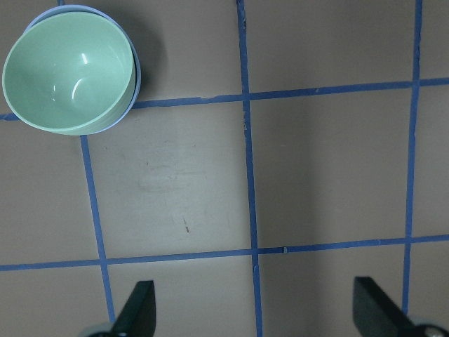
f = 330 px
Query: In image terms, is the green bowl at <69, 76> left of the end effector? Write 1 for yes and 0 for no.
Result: 1
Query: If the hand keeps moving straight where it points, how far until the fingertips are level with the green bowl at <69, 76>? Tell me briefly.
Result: Looks like 300 mm.
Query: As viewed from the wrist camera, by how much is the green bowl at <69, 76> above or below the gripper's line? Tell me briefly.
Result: Estimate: 151 mm up.
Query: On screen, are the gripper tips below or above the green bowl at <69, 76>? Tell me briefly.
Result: The gripper tips appear below the green bowl at <69, 76> in the photo.
